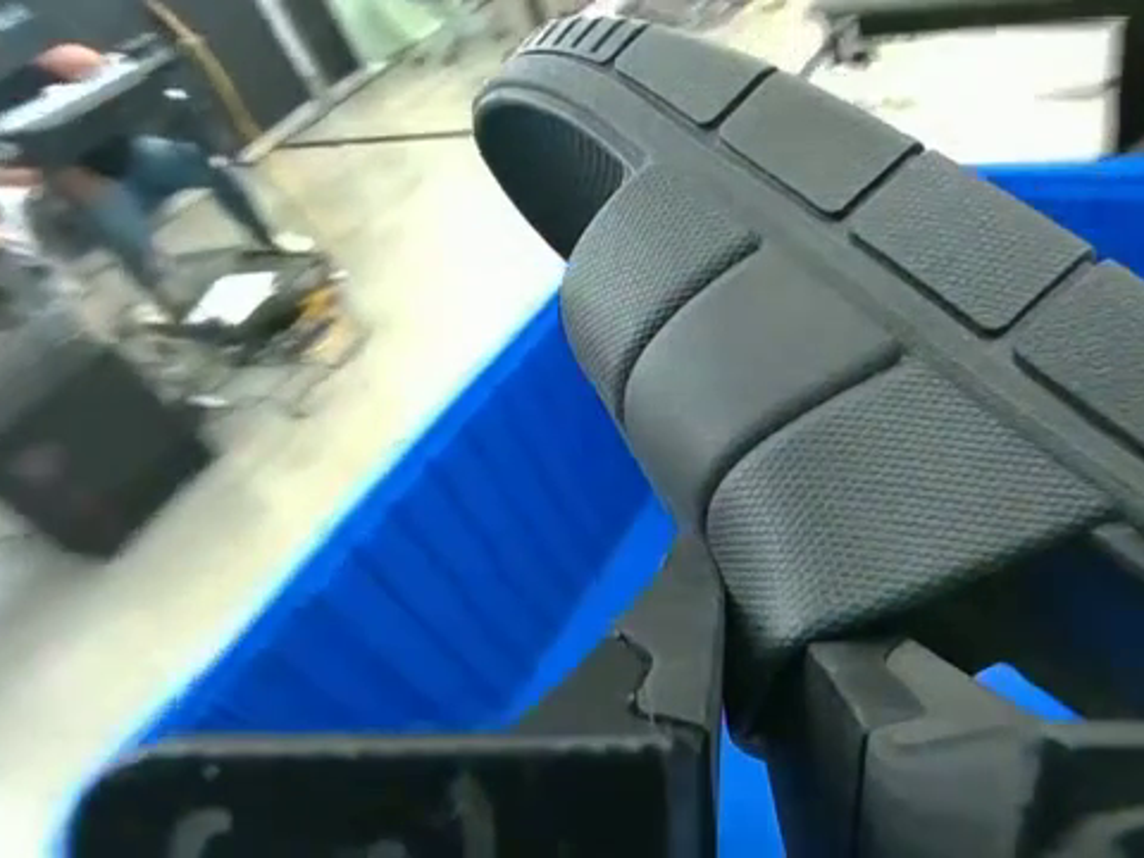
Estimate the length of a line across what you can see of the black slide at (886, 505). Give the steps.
Physical size ≈ 6.9 cm
Endpoints: (747, 739), (1054, 225)
Size in pixels = √((1054 − 747)² + (739 − 225)²) = 599 px
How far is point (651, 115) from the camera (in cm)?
11.2
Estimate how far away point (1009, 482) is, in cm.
7.6
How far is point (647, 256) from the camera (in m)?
0.10
